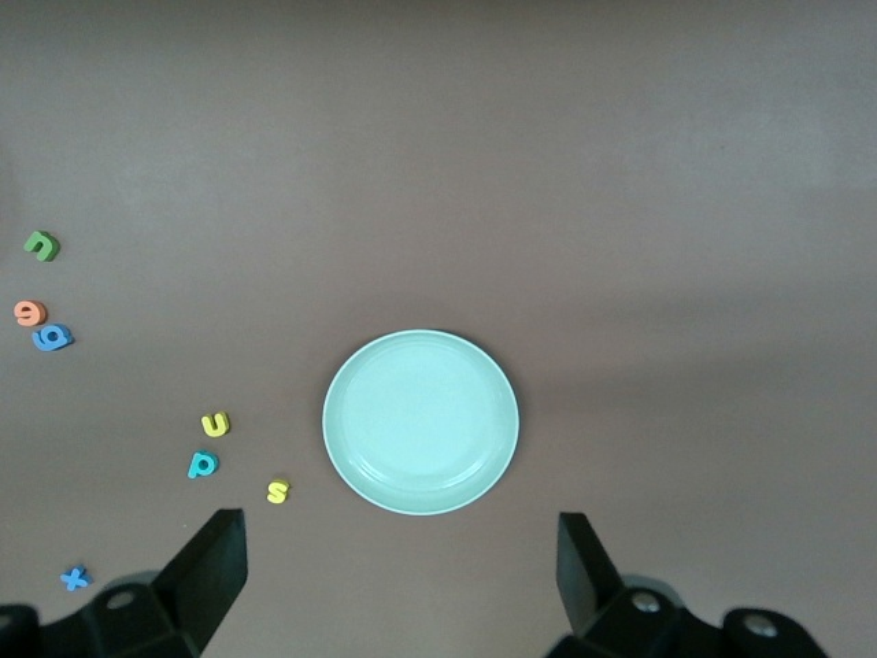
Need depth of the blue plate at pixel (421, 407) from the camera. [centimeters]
55.3
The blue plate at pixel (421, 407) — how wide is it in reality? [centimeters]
19.7
